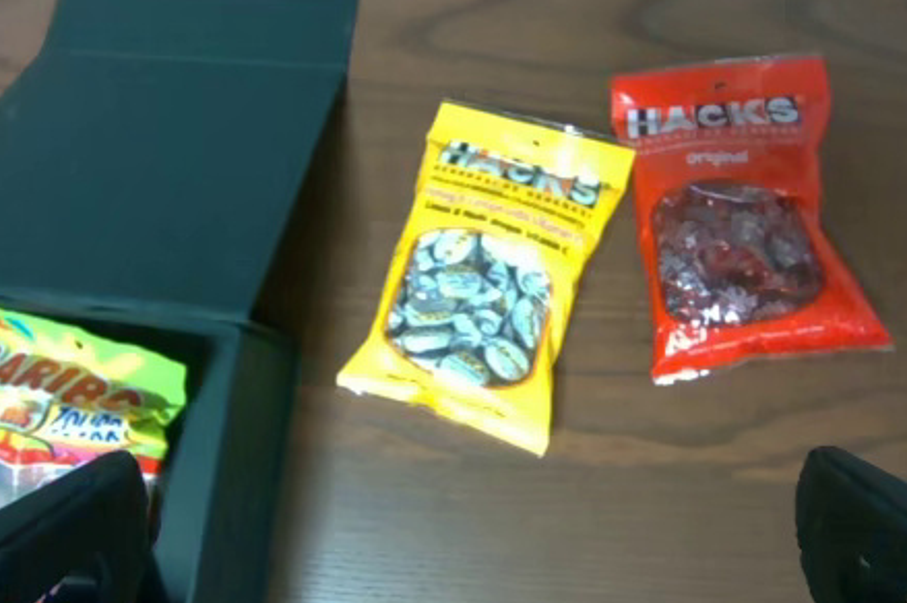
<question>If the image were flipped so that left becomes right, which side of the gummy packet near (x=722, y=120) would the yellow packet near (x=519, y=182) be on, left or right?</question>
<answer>right</answer>
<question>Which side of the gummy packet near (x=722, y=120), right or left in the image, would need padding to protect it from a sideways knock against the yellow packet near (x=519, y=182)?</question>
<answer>left</answer>
